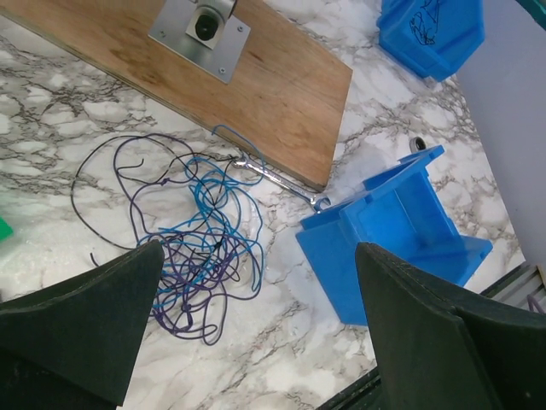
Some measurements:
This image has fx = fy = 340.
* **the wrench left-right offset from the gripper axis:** 6.5 cm to the right
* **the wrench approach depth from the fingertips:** 21.1 cm
